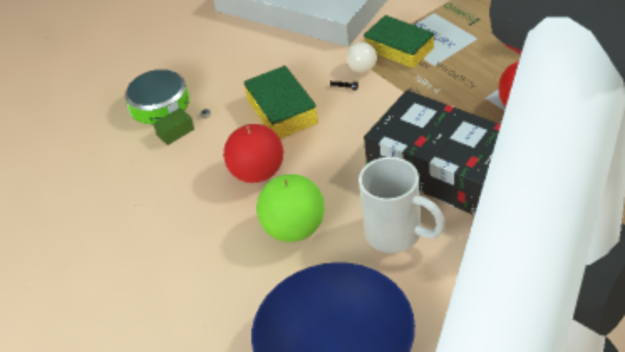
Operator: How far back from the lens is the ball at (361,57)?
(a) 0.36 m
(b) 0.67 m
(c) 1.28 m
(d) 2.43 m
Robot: (c) 1.28 m
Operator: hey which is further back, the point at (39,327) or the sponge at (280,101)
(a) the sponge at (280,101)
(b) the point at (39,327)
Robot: (a) the sponge at (280,101)
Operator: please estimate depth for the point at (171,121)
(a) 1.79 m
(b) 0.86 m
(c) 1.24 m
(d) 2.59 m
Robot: (c) 1.24 m
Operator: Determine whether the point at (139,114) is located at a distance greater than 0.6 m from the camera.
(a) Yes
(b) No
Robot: (a) Yes
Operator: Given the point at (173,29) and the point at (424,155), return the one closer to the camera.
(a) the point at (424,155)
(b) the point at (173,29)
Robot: (a) the point at (424,155)
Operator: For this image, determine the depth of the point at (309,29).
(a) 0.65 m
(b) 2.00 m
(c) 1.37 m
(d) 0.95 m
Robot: (c) 1.37 m
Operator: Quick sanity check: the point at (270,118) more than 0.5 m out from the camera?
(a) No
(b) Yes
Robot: (b) Yes
